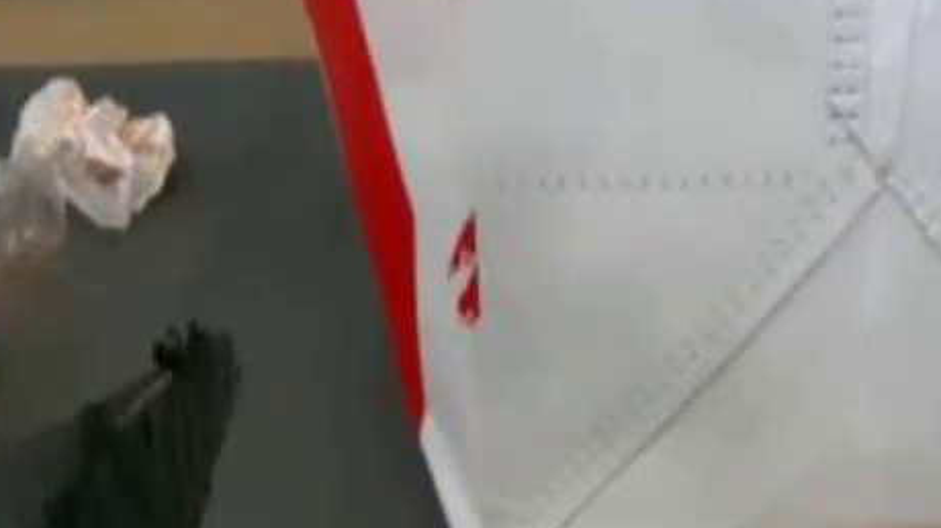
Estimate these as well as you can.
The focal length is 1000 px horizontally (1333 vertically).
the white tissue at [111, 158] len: 78 mm
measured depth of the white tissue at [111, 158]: 462 mm
